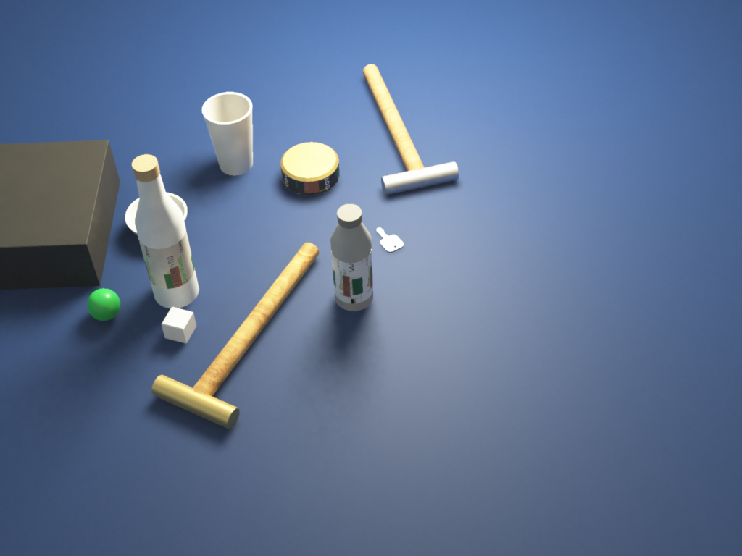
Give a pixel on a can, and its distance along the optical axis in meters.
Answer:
[310, 169], 1.517 meters

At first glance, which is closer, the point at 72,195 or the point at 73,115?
the point at 72,195

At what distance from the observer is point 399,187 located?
4.966 ft

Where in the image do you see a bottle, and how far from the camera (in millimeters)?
[163, 238], 1295 millimeters

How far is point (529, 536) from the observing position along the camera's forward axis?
1.158 meters

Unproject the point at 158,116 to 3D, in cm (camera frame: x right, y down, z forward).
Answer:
(-33.6, -25.5, 166.0)

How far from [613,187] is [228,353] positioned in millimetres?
616

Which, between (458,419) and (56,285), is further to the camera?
(56,285)

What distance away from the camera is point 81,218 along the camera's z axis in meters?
1.393

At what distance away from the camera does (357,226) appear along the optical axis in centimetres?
128.8

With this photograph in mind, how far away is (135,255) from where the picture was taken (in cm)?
145.9

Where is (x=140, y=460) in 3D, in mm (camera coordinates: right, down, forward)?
(-272, 215, 1236)

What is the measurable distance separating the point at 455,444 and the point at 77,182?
2.074ft

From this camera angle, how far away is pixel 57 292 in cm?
141.7

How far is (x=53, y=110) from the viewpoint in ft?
5.504

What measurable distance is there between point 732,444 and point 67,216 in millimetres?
887

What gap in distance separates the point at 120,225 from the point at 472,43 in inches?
26.60

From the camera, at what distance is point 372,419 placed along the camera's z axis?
126.6 centimetres

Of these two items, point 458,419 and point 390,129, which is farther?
point 390,129
